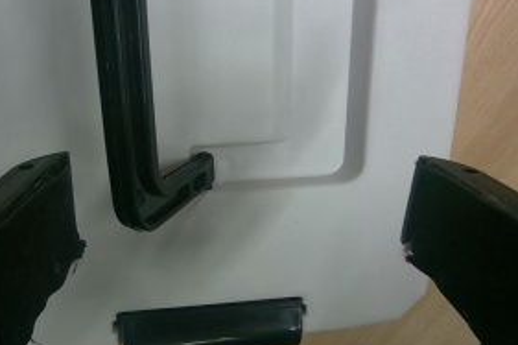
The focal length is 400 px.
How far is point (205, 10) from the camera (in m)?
0.127
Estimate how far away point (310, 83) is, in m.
0.136
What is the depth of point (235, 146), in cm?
13.9
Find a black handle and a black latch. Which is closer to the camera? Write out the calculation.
Black handle: pixel (129, 107), depth ≈ 9.1 cm
Black latch: pixel (212, 329), depth ≈ 15.2 cm
Depths: 9.1 < 15.2
Answer: black handle
